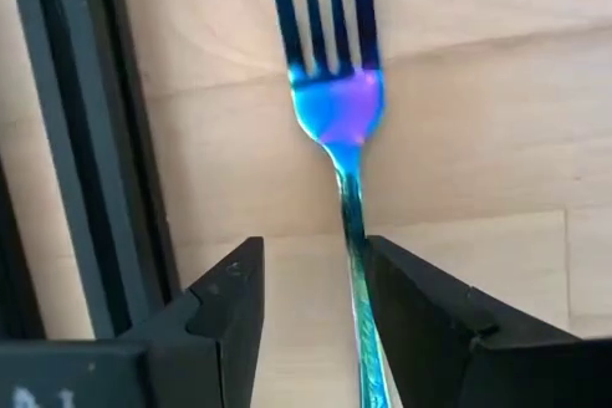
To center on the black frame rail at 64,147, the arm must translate left.
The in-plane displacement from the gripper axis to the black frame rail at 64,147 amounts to 0.081m left and 0.023m up.
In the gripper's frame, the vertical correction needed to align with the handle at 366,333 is 0.033m down.
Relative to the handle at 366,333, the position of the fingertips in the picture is higher.
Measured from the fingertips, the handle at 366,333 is 0.039m away.
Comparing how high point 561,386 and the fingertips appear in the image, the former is lower.
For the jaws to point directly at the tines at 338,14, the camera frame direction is up.
